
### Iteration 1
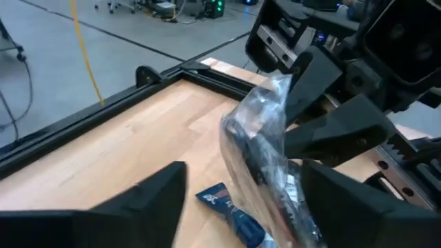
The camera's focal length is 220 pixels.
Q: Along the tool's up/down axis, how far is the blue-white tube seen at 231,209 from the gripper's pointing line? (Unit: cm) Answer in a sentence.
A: Go 12.9 cm down.

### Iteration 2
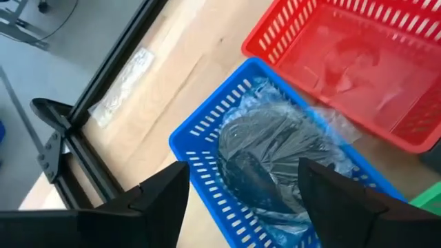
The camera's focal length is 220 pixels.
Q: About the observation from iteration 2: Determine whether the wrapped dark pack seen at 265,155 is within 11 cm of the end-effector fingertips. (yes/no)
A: Yes.

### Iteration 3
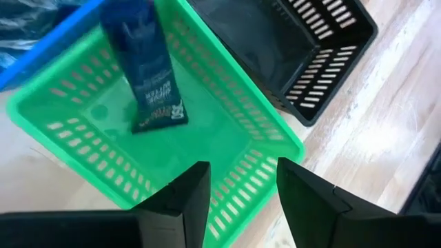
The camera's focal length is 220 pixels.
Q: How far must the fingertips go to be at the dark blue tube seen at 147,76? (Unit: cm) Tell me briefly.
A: roughly 8.5 cm

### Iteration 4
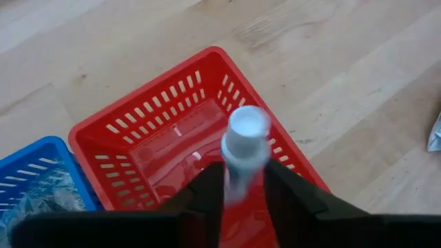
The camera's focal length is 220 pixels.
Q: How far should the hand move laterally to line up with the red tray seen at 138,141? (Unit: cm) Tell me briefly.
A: Maybe 8.0 cm left.

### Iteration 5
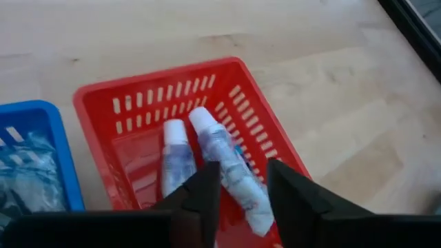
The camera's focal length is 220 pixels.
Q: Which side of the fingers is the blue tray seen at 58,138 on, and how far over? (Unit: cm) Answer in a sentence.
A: I'd say 8.3 cm left.

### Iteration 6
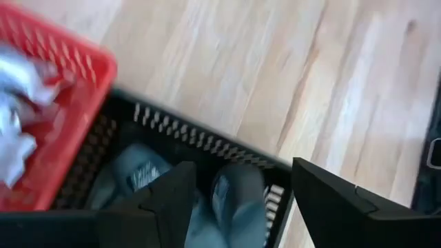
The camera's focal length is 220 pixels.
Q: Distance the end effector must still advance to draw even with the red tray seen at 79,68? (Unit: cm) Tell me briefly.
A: Approx. 6.1 cm.
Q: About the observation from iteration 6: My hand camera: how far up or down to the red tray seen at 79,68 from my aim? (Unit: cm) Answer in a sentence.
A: I'd say 4.0 cm up.
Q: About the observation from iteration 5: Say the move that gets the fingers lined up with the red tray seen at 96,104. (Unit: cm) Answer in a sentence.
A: The move is 8.0 cm left and 2.5 cm up.
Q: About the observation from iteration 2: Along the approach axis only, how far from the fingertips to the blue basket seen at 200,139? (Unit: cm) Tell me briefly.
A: 9.6 cm or so.
